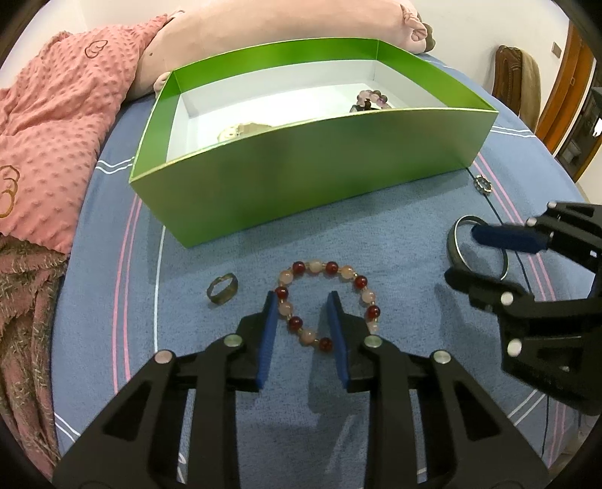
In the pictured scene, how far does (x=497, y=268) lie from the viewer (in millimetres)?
130

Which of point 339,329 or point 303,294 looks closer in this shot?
point 339,329

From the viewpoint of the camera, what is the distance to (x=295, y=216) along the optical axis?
15.9 centimetres

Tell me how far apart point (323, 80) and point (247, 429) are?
0.360 m

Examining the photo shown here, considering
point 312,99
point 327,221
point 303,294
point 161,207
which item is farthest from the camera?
point 312,99

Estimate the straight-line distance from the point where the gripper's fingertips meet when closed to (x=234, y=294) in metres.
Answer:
0.040

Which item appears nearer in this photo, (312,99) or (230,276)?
(230,276)

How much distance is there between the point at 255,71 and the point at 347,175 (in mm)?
198

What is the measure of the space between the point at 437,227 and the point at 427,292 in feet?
0.174

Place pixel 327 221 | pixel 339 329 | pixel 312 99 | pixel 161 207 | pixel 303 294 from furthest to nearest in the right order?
pixel 312 99 > pixel 327 221 > pixel 303 294 > pixel 161 207 > pixel 339 329

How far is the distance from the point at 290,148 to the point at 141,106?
0.401m

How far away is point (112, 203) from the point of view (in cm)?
18.0

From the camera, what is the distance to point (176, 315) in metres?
0.127

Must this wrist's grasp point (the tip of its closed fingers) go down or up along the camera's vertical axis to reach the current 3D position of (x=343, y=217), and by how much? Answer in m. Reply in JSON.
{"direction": "up", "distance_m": 0.049}

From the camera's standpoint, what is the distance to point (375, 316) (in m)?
0.120

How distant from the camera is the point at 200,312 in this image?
0.128 metres

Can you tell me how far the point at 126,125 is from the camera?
0.861 feet

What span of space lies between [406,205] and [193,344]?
0.574ft

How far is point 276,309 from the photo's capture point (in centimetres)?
11.0

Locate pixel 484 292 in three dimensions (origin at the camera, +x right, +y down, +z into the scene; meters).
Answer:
(0.098, 0.028, 0.093)

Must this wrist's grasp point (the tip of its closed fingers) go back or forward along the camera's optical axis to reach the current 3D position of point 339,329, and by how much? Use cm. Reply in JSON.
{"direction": "back", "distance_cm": 4.1}

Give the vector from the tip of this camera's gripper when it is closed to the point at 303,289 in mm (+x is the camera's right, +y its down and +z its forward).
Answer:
(2, -5, 3)

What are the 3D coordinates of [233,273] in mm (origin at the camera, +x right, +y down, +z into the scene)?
(-42, 22, 140)

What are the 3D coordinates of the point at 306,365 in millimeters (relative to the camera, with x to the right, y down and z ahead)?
(3, 68, 111)

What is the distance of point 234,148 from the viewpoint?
0.097m

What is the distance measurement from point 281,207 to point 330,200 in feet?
0.117
